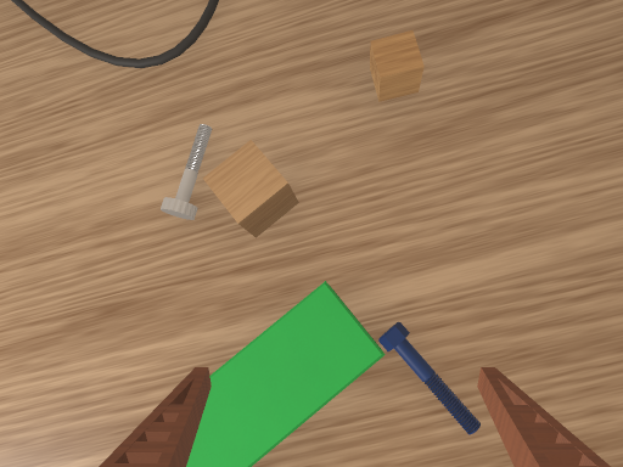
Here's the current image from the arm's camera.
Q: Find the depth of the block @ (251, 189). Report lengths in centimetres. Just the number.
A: 19.4
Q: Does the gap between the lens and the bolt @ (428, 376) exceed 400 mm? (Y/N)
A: N
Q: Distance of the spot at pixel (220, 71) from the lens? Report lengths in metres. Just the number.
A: 0.251
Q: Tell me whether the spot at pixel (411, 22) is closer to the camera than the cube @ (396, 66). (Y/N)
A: N
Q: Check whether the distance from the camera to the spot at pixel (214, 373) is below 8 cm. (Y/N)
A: N
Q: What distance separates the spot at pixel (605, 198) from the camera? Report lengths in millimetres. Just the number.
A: 200
